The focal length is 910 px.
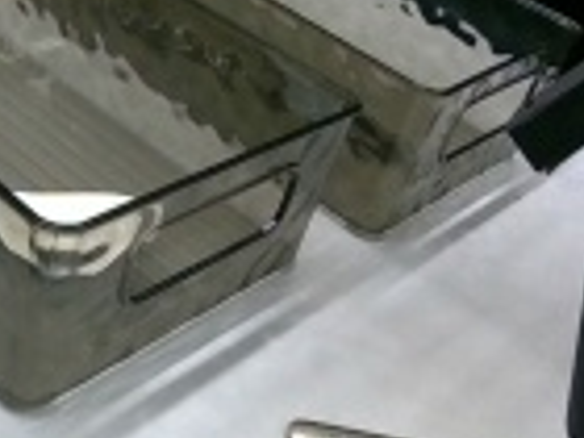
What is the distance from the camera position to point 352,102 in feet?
1.121

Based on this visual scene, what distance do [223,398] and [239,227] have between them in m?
0.094

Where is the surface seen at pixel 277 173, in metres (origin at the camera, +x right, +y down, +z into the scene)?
(-0.006, -0.016, 0.312)

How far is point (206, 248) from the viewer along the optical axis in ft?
1.197

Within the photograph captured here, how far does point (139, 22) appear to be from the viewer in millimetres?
396

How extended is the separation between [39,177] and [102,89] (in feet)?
0.230

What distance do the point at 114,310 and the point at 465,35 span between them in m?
0.308

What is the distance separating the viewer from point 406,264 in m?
0.405

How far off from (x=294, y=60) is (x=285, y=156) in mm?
63

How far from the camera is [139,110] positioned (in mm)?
413

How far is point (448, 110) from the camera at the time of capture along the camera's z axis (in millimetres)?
383

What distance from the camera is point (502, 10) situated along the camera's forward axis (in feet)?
1.639

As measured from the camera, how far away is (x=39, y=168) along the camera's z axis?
37.5 cm

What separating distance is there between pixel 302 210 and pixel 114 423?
113mm

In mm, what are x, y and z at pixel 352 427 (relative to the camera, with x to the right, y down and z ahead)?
(20, 72, 317)

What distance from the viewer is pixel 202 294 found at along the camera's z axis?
32.4cm

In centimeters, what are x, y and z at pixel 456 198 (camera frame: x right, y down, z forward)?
(7.9, -1.0, 46.4)
